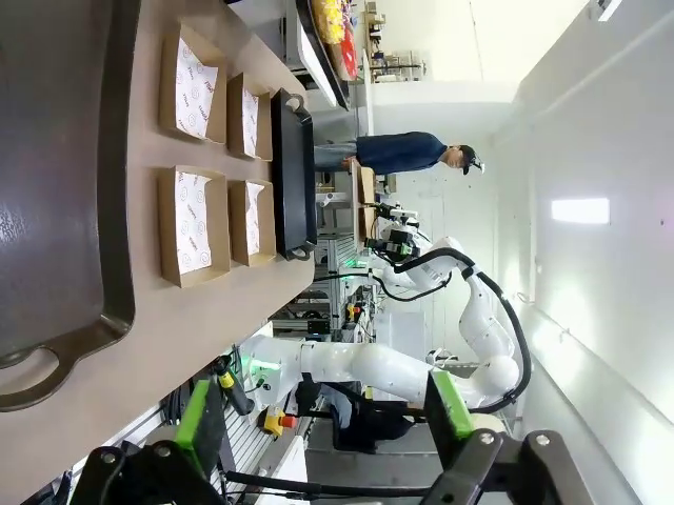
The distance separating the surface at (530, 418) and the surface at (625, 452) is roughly 1.83 meters.
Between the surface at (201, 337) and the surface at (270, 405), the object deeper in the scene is the surface at (270, 405).
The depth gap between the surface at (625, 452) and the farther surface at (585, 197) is 0.88 meters.
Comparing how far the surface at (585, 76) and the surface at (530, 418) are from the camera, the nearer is the surface at (585, 76).
